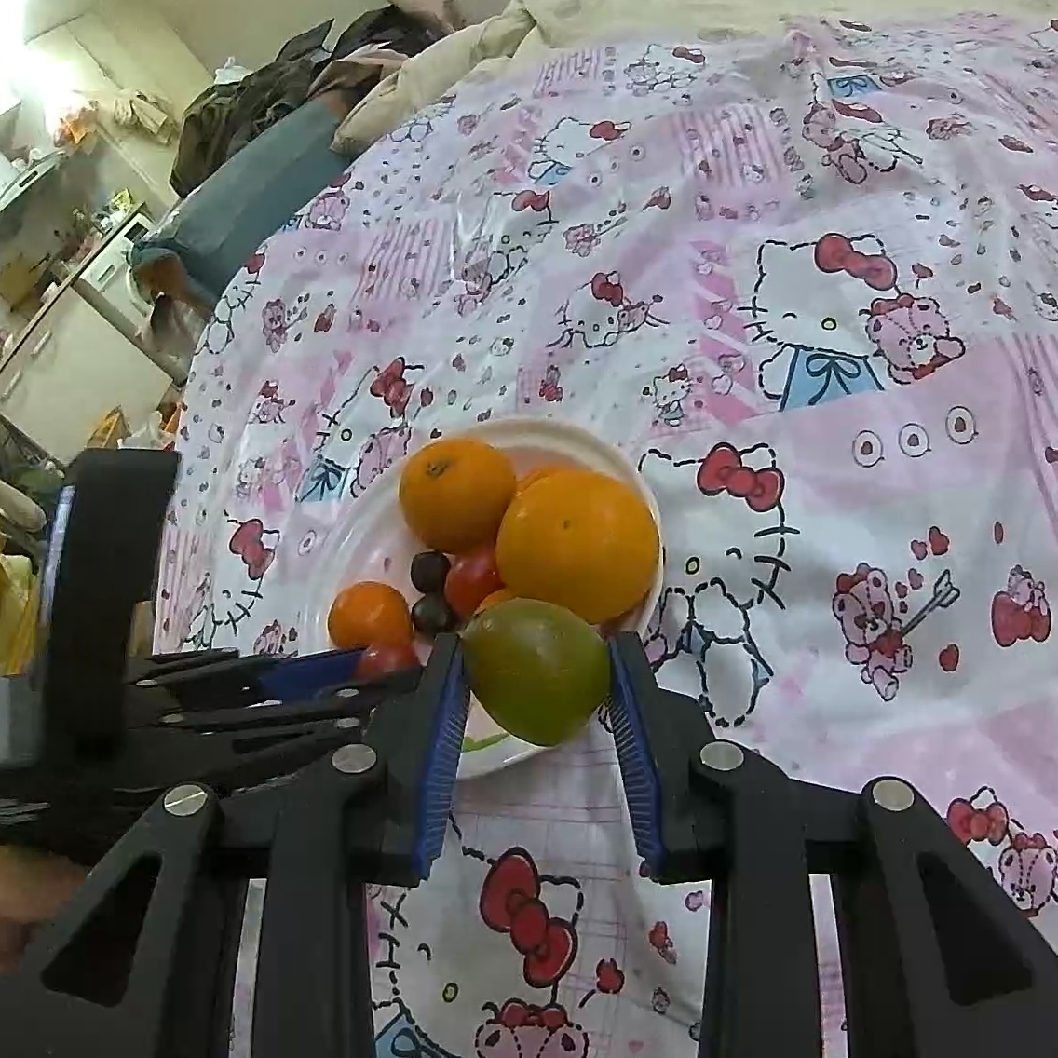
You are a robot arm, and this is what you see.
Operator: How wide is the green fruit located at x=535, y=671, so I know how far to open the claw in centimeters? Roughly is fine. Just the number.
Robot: 3
